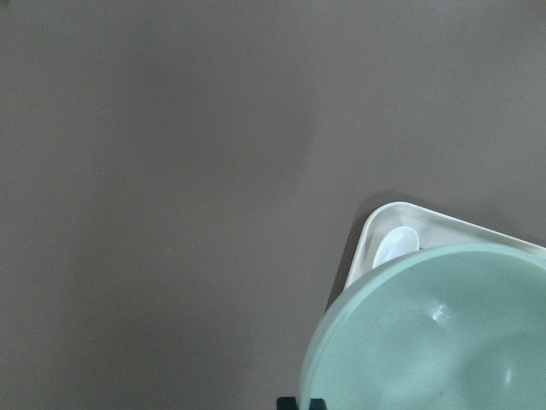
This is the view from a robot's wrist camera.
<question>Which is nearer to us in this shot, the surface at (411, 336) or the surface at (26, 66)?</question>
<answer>The surface at (411, 336)</answer>
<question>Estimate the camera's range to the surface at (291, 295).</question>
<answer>0.369 m</answer>
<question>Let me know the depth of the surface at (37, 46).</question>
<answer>0.329 m</answer>
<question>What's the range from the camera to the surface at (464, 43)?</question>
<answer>0.375 m</answer>
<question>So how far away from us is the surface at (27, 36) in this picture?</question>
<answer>0.327 m</answer>
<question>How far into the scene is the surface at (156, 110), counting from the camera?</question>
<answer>0.344 m</answer>
